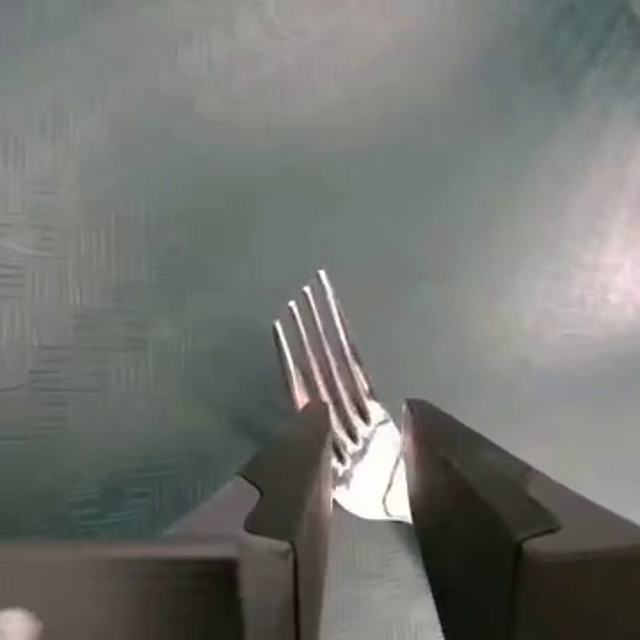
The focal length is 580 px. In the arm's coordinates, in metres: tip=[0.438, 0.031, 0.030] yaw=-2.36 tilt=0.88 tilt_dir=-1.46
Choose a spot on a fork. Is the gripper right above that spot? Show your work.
Fork: pixel (368, 468)
Spot straight below the gripper: (288, 439)
Gap right in the picture ~ 0.022 m
Gap up in the picture ~ -0.006 m
Picture right, in the arm's axes = (cos(yaw), sin(yaw)) = (cos(-2.36), sin(-2.36)) = (-0.710, -0.704)
Picture up, in the arm's axes = (-sin(yaw), cos(yaw)) = (0.704, -0.710)
Move = gap right * picture right + gap up * picture up = 0.022 * (-0.710, -0.704) + (-0.006) * (0.704, -0.710) = (-0.020, -0.011) m
Goal = tip + move = (0.438, 0.031) + (-0.020, -0.011) = (0.418, 0.020) m
Length of the move = sqrt((-0.020)**2 + (-0.011)**2) = 0.023 m
Lined up (within 0.02 m)? 0.023 >= 0.02, so no
